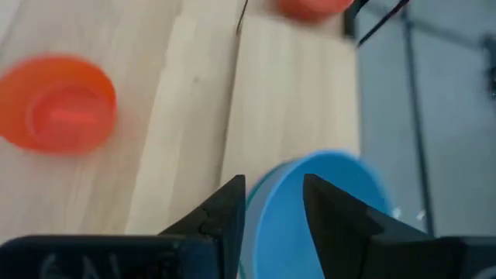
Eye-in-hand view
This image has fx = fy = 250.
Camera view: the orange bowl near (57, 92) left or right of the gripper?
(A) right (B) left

(B)

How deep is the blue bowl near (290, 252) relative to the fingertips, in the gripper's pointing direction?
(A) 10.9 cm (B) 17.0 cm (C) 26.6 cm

(A)

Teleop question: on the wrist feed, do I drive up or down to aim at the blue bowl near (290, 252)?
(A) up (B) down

(B)

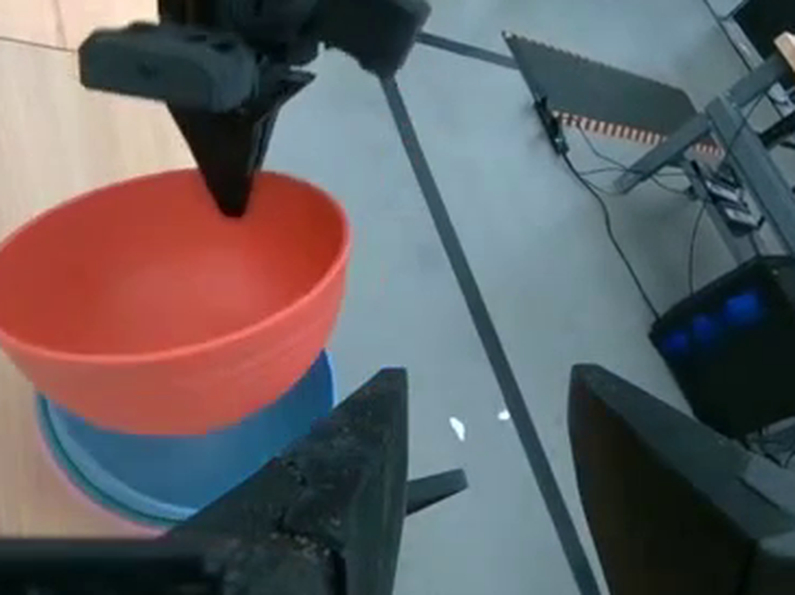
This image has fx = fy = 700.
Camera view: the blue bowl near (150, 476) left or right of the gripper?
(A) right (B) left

(B)

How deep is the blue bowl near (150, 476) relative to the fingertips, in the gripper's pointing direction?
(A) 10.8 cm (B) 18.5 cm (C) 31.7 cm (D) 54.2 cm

(B)

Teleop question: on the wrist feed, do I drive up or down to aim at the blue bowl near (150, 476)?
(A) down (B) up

(A)

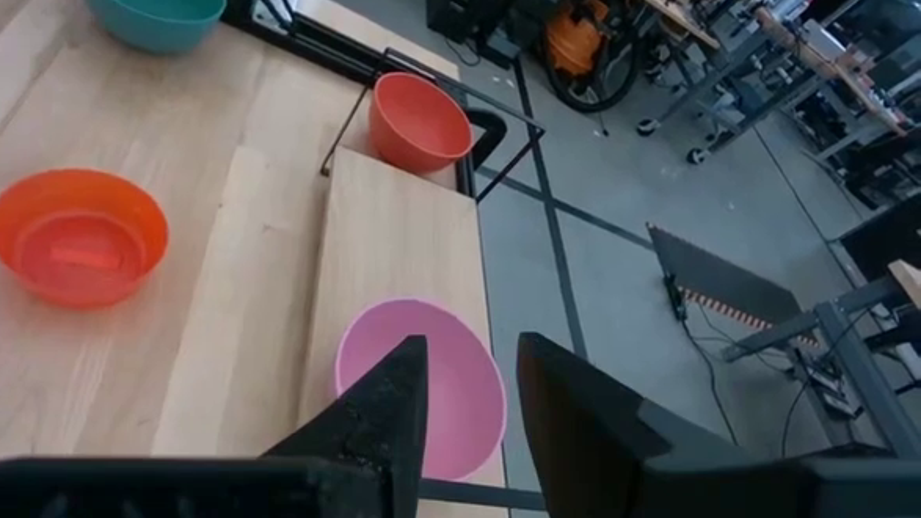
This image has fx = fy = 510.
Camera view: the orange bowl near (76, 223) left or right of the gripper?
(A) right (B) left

(B)

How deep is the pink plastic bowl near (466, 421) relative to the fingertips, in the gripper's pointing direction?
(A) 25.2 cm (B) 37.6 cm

(A)

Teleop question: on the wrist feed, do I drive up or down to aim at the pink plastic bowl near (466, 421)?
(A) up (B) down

(B)

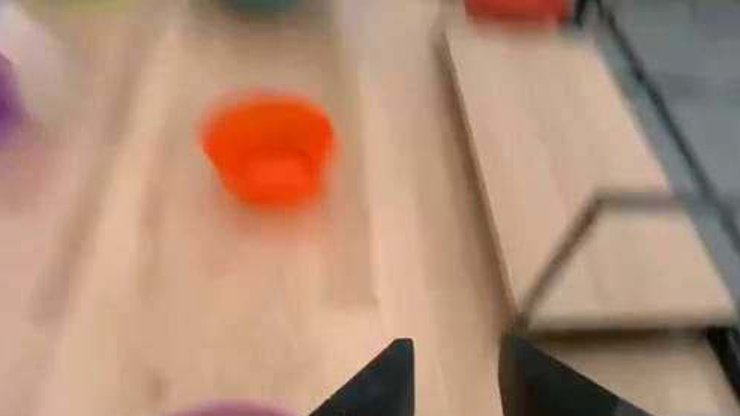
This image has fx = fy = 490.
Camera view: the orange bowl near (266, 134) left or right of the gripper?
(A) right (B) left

(B)

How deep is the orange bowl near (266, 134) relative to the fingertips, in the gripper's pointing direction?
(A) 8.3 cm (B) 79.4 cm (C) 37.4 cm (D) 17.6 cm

(C)

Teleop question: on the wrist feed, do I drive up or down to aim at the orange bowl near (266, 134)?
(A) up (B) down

(A)

